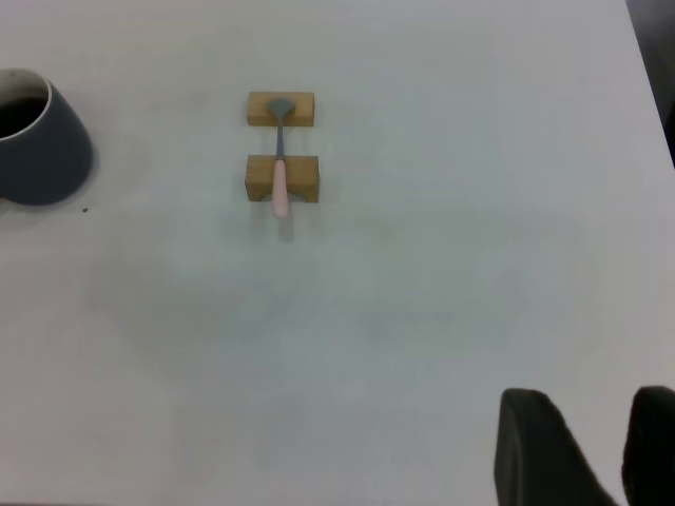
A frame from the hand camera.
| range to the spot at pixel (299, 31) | 643 mm |
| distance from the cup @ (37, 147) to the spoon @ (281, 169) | 188 mm |
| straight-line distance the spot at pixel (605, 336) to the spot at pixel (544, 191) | 136 mm |
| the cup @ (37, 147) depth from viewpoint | 499 mm |
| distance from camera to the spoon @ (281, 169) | 534 mm |
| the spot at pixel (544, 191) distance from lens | 557 mm |
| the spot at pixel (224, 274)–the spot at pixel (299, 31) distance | 276 mm |
